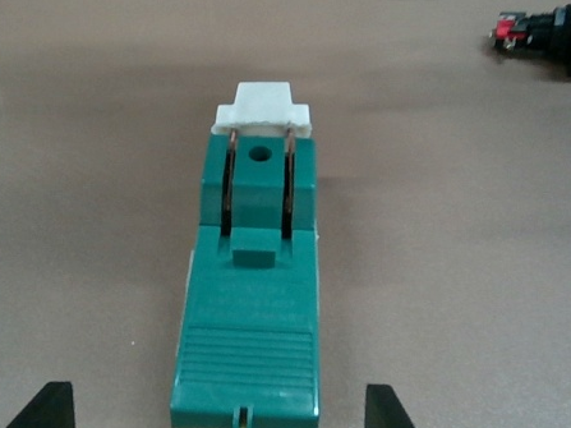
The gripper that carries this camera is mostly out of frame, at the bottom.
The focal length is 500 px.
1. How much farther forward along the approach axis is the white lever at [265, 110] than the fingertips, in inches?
1.6 in forward.
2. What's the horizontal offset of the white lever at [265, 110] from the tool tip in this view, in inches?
Just about 0.6 in right.
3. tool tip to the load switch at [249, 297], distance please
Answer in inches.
1.6 in away.
